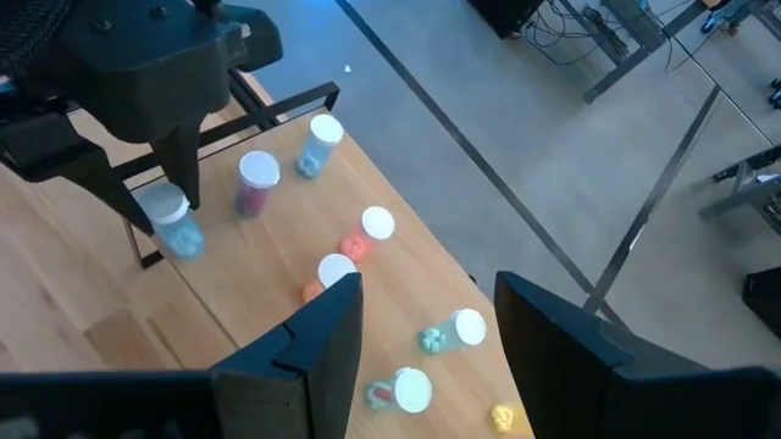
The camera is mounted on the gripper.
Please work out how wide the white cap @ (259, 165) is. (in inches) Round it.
1 inch.

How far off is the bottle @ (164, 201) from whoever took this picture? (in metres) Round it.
0.24 metres.

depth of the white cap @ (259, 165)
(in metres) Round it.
0.27 metres.

